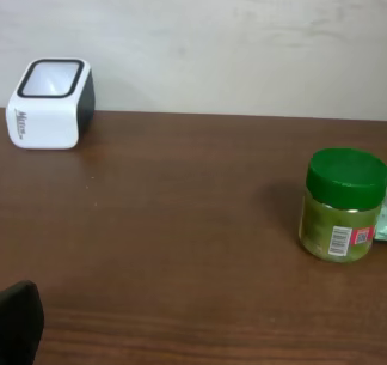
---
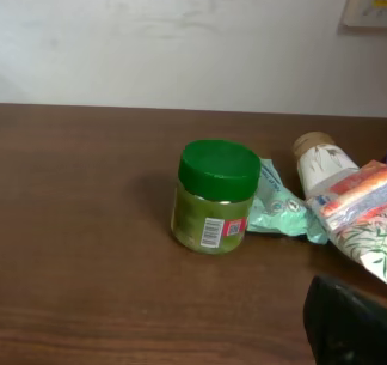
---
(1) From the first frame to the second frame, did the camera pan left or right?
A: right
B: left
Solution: A
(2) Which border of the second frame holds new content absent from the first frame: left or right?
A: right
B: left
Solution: A
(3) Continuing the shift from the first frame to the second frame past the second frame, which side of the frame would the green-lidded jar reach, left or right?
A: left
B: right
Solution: A
